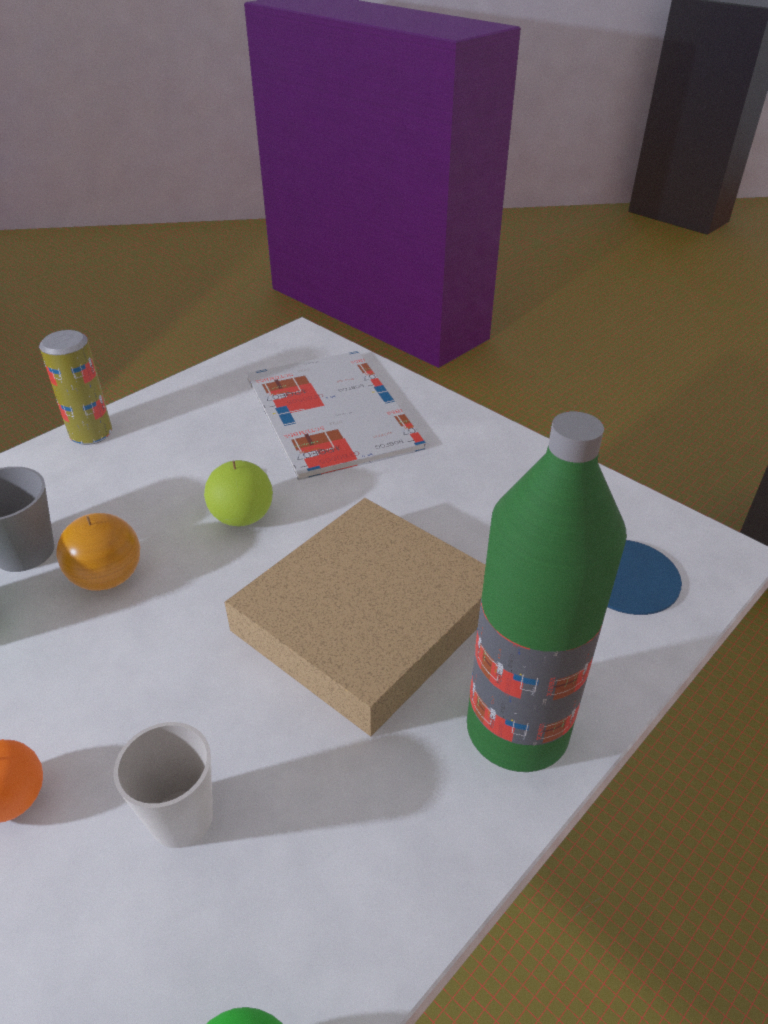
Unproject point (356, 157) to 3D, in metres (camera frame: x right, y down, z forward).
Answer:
(-0.077, -0.995, 2.181)

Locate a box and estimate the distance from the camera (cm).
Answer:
(362, 611), 70.6 cm

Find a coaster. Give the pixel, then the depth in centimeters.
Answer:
(644, 581), 78.7 centimeters

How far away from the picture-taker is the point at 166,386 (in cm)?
107.0

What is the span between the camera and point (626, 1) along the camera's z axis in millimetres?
2905

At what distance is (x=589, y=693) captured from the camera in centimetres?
68.9

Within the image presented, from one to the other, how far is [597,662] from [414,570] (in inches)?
7.44

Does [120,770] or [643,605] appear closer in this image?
[120,770]

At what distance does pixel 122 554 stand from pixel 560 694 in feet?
1.42

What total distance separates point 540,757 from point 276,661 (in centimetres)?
24.6

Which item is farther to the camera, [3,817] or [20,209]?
[20,209]

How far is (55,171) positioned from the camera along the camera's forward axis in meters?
3.06

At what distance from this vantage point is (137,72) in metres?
2.87

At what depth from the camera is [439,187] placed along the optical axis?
202.7cm

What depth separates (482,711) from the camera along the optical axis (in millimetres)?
611

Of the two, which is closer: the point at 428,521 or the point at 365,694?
the point at 365,694

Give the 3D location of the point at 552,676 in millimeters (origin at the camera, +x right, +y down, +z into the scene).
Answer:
(119, 116, 548)

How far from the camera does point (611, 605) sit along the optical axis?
0.76 metres

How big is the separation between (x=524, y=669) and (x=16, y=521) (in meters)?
0.51
